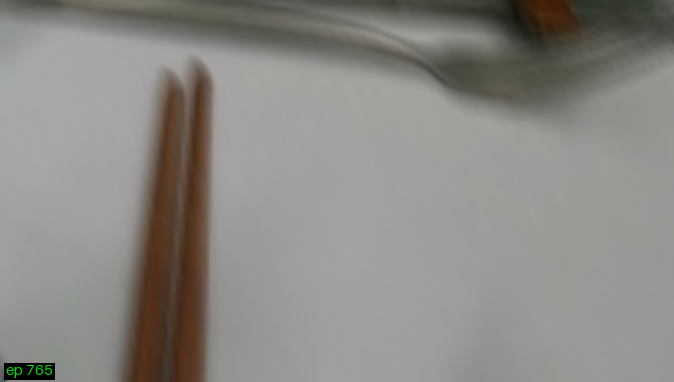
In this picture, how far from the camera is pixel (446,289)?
171 mm

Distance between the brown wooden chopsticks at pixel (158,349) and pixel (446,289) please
66 mm

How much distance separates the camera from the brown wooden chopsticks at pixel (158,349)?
147 mm

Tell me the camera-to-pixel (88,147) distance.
182 mm

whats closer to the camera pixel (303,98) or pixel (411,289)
pixel (411,289)

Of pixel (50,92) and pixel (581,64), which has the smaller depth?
pixel (50,92)

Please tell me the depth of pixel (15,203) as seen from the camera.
167 mm

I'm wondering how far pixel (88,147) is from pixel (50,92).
22 mm

